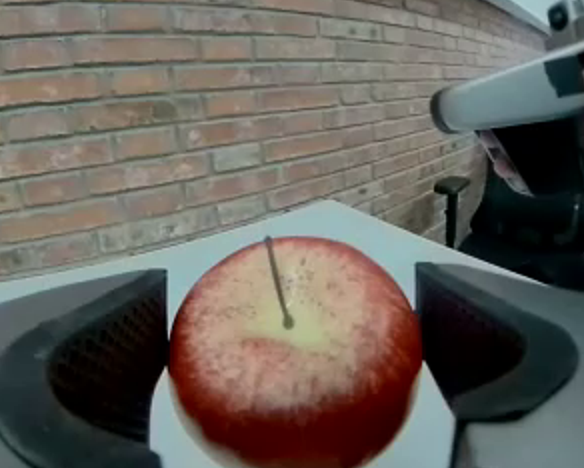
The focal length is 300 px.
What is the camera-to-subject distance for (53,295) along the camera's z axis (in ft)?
0.255

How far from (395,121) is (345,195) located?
0.293m

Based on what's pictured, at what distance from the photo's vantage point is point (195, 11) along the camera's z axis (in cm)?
44.1

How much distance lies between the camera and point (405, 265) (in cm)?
52.3

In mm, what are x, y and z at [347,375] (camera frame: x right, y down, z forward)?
(15, 41, 87)

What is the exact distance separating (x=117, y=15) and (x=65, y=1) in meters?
0.092

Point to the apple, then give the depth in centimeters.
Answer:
[295, 357], 8.9 centimeters

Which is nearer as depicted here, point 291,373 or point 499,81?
point 291,373

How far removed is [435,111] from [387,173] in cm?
80.2

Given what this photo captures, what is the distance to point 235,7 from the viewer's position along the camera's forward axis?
1.556 feet

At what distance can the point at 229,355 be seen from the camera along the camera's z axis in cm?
9.2

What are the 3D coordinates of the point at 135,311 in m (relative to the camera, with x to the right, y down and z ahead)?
(-0.047, 0.025, 0.091)

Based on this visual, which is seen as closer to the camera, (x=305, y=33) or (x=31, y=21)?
(x=31, y=21)

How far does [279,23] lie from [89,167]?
1.579ft

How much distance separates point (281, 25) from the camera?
54.2cm

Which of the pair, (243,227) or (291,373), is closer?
(291,373)

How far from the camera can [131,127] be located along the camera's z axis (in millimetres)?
474

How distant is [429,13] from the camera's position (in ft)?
2.602
